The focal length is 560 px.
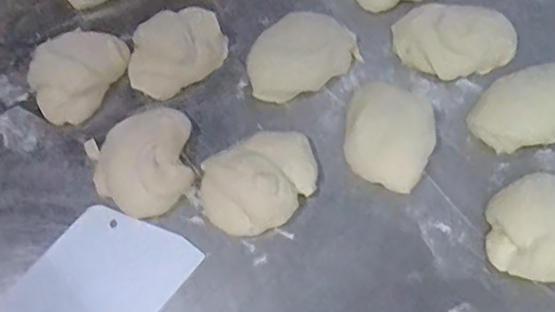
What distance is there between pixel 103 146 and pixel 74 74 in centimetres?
9.2

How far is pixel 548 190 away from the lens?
53.9 cm

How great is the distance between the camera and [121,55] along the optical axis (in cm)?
64.2

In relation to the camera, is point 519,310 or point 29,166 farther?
point 29,166

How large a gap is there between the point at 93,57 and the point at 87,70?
0.058 ft

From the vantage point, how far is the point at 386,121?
1.906 feet

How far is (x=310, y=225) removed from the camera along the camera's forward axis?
22.19 inches

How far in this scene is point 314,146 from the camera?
592 millimetres

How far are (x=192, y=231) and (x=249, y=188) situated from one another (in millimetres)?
73

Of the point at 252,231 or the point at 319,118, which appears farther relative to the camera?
the point at 319,118

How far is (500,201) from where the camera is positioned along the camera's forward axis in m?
0.555

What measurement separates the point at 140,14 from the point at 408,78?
0.337 m

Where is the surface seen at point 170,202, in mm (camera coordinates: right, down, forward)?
(-107, 46, 563)

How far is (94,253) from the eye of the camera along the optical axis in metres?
0.558

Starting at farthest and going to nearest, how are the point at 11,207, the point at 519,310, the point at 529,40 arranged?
the point at 529,40, the point at 11,207, the point at 519,310

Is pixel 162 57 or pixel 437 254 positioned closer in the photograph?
pixel 437 254

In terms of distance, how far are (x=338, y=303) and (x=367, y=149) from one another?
0.515ft

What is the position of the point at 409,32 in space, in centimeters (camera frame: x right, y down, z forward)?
(14.7, -13.7, 62.6)

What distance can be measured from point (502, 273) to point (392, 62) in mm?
265

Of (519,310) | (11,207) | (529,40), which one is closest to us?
(519,310)

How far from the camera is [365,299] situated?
0.536 metres

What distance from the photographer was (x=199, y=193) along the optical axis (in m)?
0.596

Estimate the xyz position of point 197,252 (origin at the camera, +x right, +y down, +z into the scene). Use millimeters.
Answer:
(-79, 95, 556)
